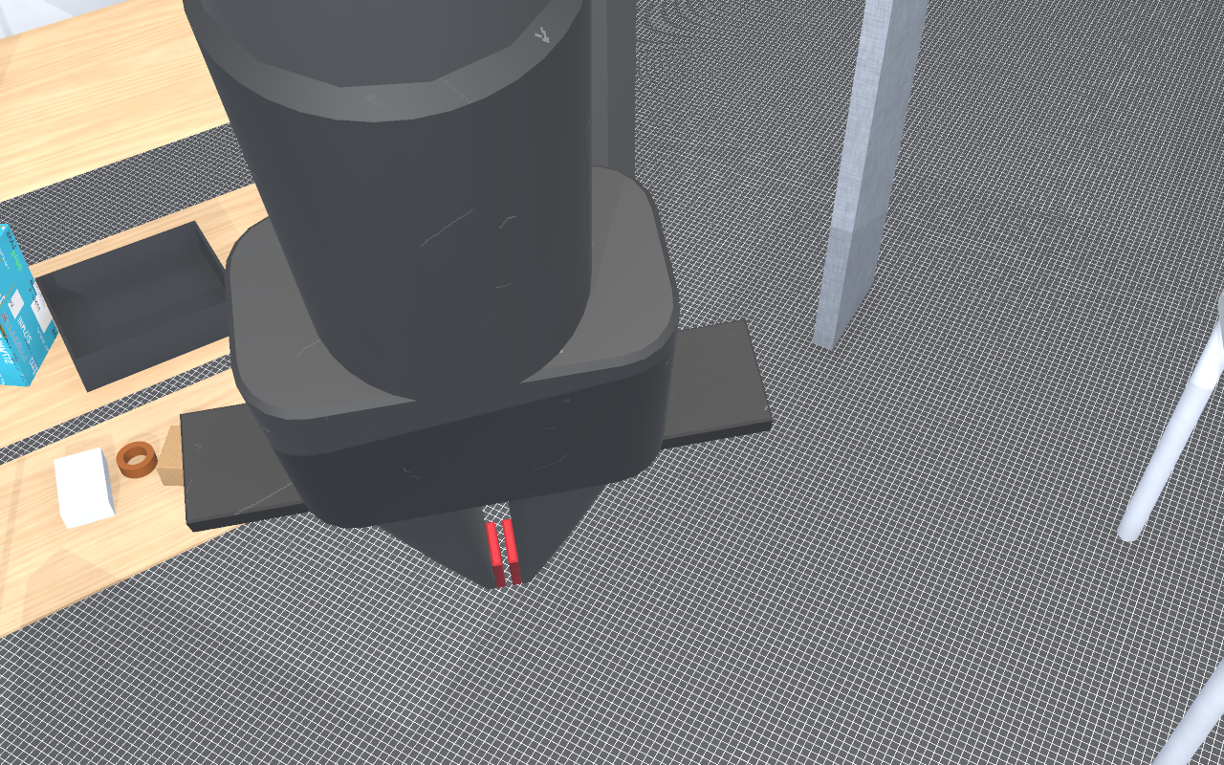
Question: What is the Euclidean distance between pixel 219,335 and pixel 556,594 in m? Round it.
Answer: 0.5

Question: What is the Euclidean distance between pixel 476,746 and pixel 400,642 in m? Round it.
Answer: 0.2

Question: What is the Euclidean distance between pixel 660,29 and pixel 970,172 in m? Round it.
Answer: 0.7

